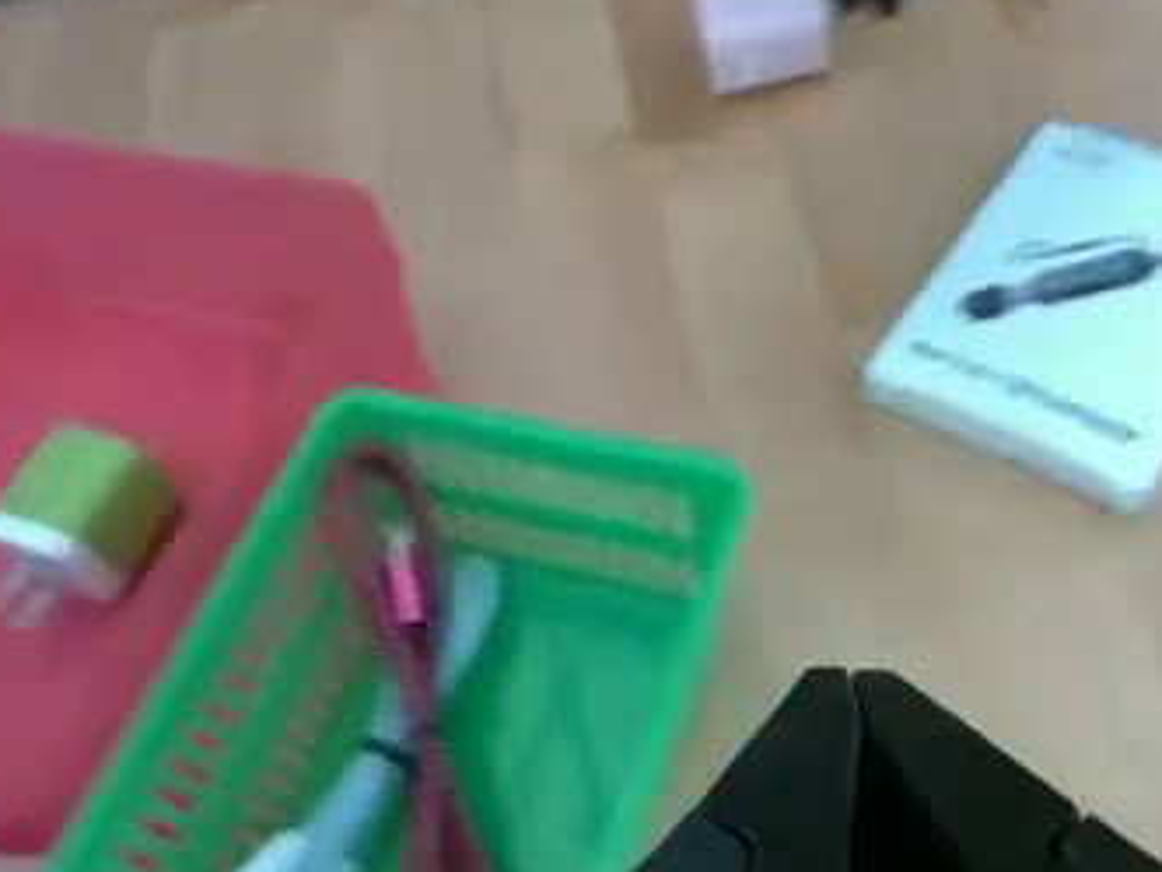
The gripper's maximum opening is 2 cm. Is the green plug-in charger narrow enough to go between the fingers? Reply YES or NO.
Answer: NO
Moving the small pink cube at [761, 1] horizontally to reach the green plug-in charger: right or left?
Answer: left
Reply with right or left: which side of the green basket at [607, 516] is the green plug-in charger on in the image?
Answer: left
